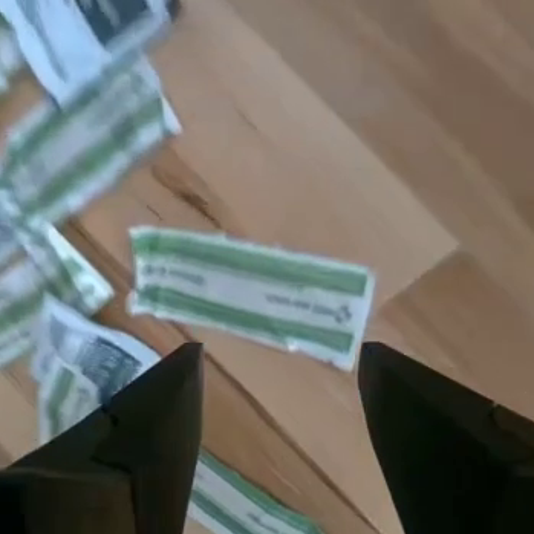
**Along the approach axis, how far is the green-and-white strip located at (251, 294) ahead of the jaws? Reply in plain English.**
The axial distance from the jaws to the green-and-white strip located at (251, 294) is 5.8 cm.

